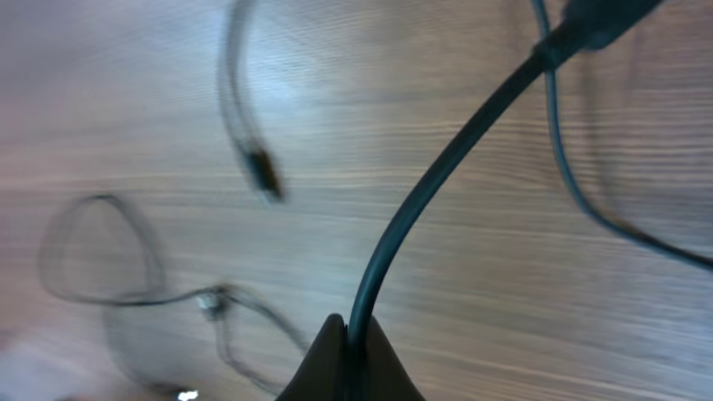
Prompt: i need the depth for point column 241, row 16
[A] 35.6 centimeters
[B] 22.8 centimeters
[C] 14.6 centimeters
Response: [B] 22.8 centimeters

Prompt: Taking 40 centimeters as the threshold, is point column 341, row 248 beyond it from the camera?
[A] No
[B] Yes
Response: [A] No

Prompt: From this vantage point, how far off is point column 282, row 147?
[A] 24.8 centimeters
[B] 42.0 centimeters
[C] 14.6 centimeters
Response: [A] 24.8 centimeters

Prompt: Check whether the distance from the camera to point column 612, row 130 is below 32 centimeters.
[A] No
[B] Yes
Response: [B] Yes

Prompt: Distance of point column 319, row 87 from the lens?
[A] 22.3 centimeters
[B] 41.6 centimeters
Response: [A] 22.3 centimeters

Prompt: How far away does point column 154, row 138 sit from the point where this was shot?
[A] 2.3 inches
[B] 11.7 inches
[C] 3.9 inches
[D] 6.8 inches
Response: [B] 11.7 inches

